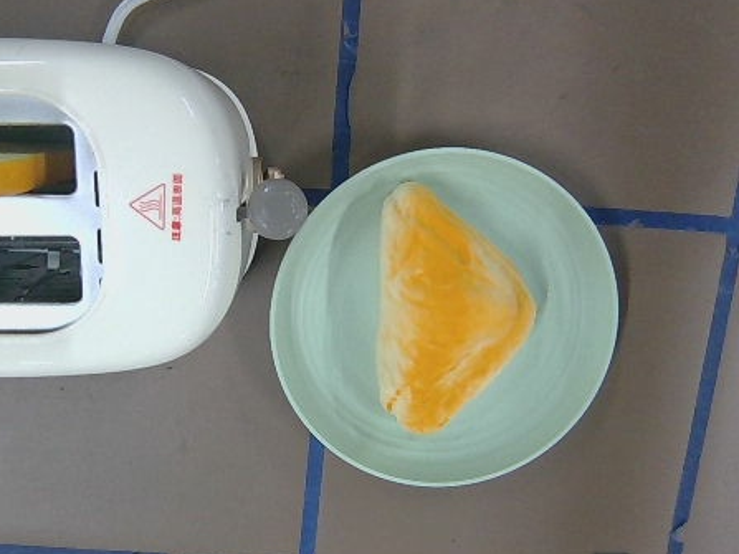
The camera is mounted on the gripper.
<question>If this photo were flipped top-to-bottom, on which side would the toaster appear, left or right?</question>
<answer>left</answer>
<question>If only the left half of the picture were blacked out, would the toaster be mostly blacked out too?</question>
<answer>yes</answer>
